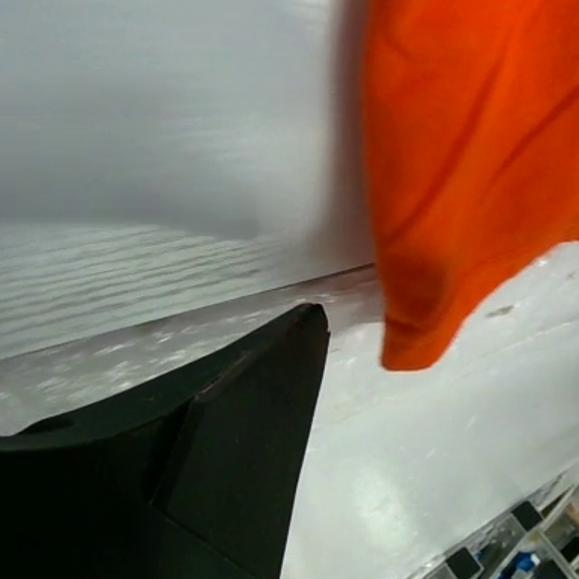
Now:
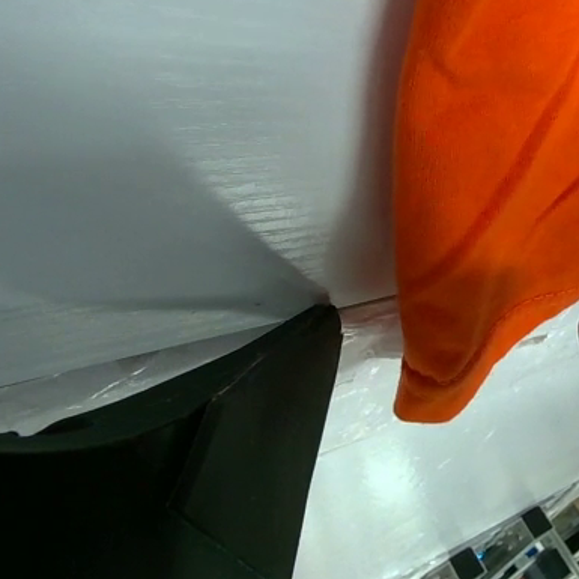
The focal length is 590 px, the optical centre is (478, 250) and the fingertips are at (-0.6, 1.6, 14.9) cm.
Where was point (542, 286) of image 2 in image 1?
[500, 244]
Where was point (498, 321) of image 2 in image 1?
[464, 277]
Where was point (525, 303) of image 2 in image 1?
[487, 261]
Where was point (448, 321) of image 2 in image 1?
[420, 271]
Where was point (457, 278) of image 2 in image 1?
[425, 232]
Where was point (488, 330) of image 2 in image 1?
[455, 283]
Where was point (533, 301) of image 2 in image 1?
[493, 259]
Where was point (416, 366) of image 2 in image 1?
[396, 315]
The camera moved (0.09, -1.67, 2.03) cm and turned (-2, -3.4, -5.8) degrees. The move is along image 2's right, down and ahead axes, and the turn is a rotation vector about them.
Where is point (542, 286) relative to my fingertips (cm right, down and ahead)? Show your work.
Match in image 1: (500, 244)
Lens distortion: small
Corrected for the turn = (500, 244) rotated by (2, 3.4, 5.8) degrees = (537, 227)
Shift in y = 227 − 286 = -59 px
Pixels from centre = 227 − 250 = -23 px
Depth = (focal length × move down − pixels from centre × move ahead) / shift = (590 × (-1.67) − (-23) × 2.03) / (-59) = (-985.3 − (-46.69)) / (-59) = -938.61 / (-59) = 15.9 cm
Right of the camera = (x − centre x) × depth / focal length = (542 − 478) × 15.9 / 590 = 1.7 cm
Down from the camera = (y − centre y) × depth / focal length = (286 − 250) × 15.9 / 590 = 1.0 cm
From the fingertips = (right, down, depth) − fingertips = (1.7, 1.0, 15.9) − (-0.6, 1.6, 14.9) = (2.3, -0.6, 1.0) cm
Would the fingertips close on that exact spot? maybe
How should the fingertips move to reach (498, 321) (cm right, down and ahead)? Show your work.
Match in image 1: (464, 277)
Lens distortion: small
Corrected for the turn = (464, 277) rotated by (2, 3.4, 5.8) degrees = (497, 257)
Shift in y = 257 − 321 = -64 px
Pixels from centre = 257 − 250 = 7 px
Depth = (focal length × move down − pixels from centre × move ahead) / shift = (590 × (-1.67) − 7 × 2.03) / (-64) = (-985.3 − 14.21) / (-64) = -999.51 / (-64) = 15.6 cm
Right of the camera = (x − centre x) × depth / focal length = (498 − 478) × 15.6 / 590 = 0.5 cm
Down from the camera = (y − centre y) × depth / focal length = (321 − 250) × 15.6 / 590 = 1.9 cm
From the fingertips = (right, down, depth) − fingertips = (0.5, 1.9, 15.6) − (-0.6, 1.6, 14.9) = (1.1, 0.3, 0.7) cm
Would the fingertips close on that exact spot? yes
